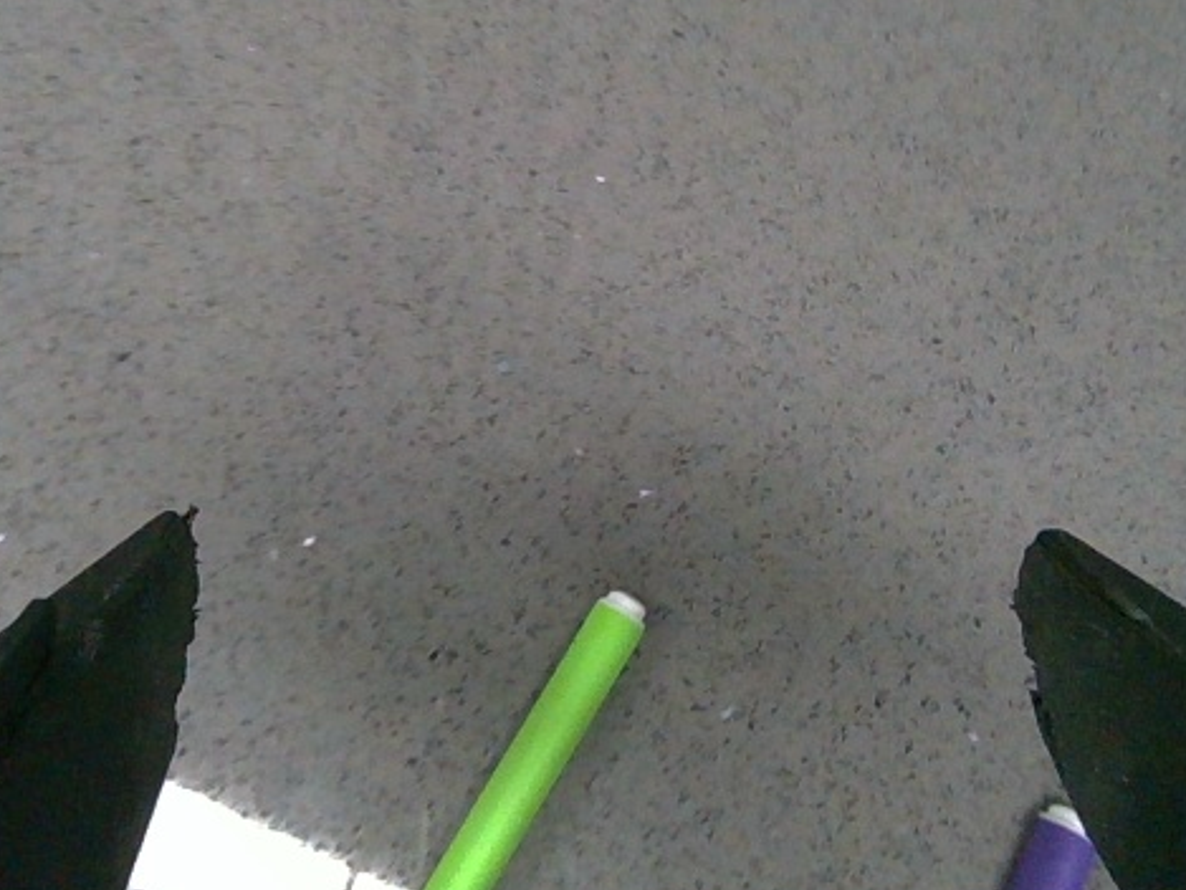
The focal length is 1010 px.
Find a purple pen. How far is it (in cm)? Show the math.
Pixel: (1055, 858)
Endpoints: (1017, 858), (1083, 884)
Size in pixels = sqrt((1083 - 1017)^2 + (884 - 858)^2) = 71 px
Real size ≈ 1.9 cm
Distance from the camera = focal length * real size / size in pixels = 1010 * 1.9 / 71 = 27.0 cm
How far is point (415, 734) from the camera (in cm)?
28.3
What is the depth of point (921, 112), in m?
0.39
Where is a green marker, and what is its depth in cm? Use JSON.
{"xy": [544, 744], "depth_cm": 27.3}
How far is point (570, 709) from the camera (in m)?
0.28
